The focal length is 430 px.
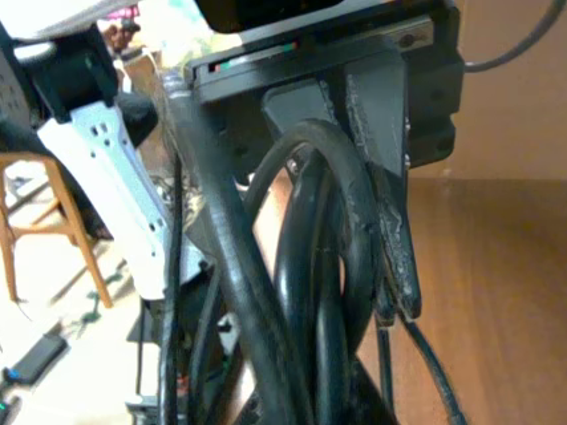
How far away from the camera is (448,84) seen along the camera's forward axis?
0.538ft

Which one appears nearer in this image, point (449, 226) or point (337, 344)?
point (337, 344)

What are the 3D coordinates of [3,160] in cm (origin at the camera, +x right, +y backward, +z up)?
(-110.0, -180.1, 20.7)

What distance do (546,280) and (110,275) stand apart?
1894 mm

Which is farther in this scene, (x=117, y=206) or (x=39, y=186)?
(x=39, y=186)

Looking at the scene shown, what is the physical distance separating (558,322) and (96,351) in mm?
1613

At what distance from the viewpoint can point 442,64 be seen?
0.519 ft

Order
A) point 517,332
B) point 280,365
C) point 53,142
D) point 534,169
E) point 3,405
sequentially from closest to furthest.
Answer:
1. point 280,365
2. point 53,142
3. point 517,332
4. point 534,169
5. point 3,405

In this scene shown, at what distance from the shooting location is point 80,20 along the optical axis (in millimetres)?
326

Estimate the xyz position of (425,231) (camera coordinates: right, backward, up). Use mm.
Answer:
(265, -783, -36)

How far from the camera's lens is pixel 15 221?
2320mm

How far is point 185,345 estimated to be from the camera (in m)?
0.476

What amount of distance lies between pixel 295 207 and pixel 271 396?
39 millimetres

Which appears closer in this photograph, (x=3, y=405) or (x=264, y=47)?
(x=264, y=47)

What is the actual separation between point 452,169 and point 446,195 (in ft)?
0.285

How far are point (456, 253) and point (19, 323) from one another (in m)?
1.832

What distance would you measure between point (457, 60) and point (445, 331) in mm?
503

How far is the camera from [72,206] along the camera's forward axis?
1.807 metres

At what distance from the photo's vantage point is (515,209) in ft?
2.677

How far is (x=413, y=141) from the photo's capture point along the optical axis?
0.585 ft

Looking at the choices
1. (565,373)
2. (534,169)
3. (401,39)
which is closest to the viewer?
(401,39)

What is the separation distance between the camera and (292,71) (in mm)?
143

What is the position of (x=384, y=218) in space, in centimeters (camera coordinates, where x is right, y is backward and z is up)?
(2.9, -12.2, -0.2)
